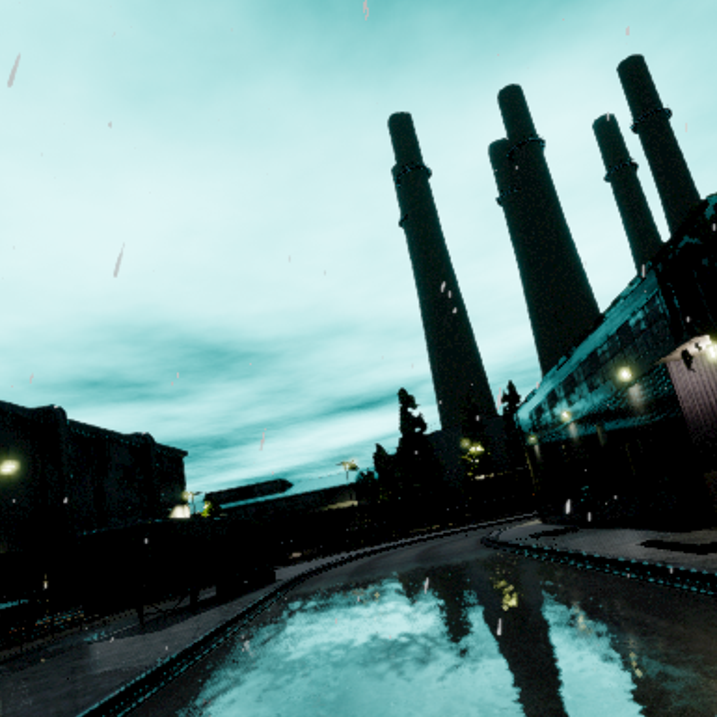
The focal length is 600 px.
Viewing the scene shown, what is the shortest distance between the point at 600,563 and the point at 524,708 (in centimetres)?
1161

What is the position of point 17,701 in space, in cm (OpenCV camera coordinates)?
(-694, 703, 1177)

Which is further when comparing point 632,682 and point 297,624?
point 297,624

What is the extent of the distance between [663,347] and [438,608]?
10.3 meters

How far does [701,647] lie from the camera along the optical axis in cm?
795

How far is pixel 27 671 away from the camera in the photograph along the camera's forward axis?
15876 mm

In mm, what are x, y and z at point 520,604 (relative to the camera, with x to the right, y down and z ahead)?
(3696, 5706, 13561)

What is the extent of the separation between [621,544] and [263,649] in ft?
39.2

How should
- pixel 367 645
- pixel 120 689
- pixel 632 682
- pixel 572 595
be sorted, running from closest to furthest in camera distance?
pixel 632 682 < pixel 120 689 < pixel 367 645 < pixel 572 595

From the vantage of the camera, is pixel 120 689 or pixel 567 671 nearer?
pixel 567 671

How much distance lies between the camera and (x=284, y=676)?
10.7 m

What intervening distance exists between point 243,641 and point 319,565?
26.9 m

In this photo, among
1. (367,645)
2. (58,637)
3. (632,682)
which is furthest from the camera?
(58,637)

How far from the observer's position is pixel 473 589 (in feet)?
56.9

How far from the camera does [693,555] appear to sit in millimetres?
14085

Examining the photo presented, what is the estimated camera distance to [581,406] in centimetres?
2749

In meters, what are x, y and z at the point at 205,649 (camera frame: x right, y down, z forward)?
(-3.99, 7.65, 15.21)

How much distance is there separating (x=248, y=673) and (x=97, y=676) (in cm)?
387

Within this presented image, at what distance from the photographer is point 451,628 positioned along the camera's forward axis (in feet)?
40.3

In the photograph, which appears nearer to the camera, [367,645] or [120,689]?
[120,689]

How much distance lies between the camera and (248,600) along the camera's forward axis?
24.6m

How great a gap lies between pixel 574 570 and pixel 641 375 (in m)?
7.14

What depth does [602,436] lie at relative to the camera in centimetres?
2543
